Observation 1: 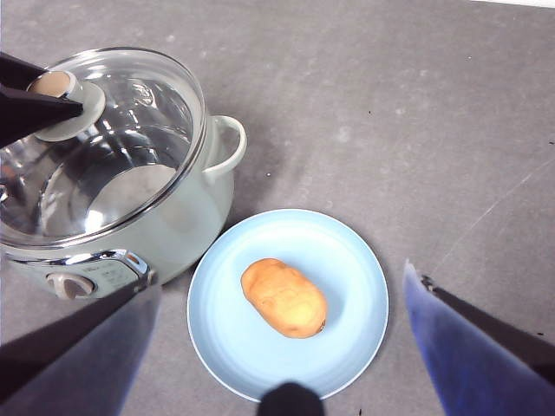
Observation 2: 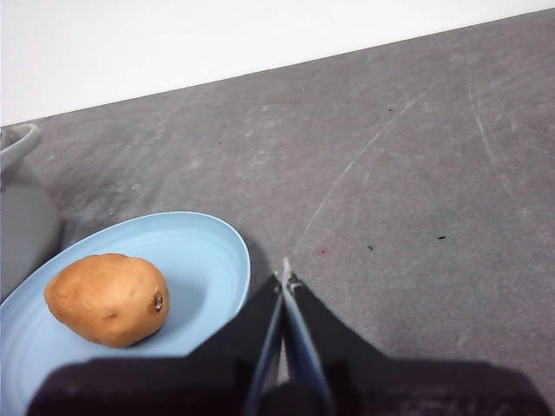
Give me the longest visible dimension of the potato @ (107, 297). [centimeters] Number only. 8.6
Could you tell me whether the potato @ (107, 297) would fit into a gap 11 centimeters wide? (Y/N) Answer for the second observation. Y
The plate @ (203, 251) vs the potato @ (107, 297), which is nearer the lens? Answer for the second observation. potato
